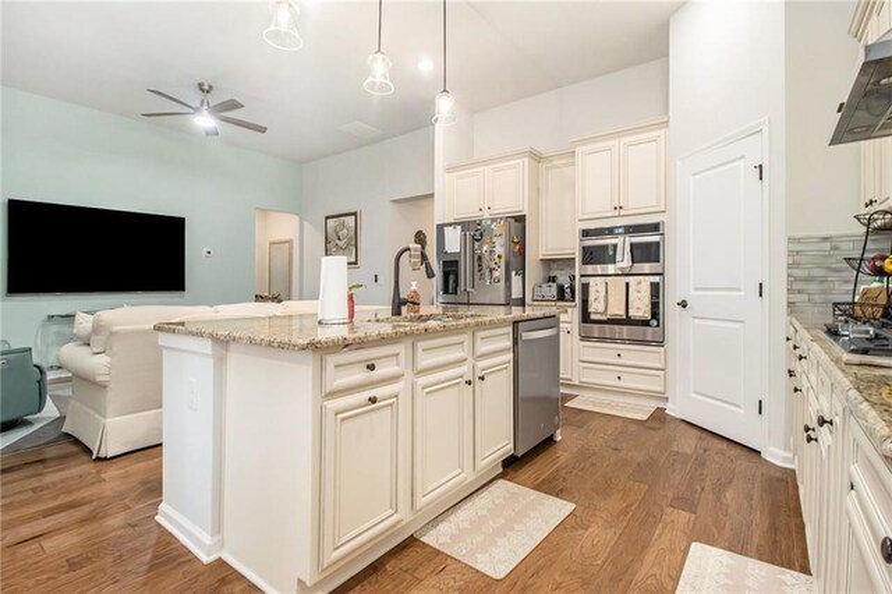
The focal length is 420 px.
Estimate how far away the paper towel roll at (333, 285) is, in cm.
179.5
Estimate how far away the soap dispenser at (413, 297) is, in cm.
247.3
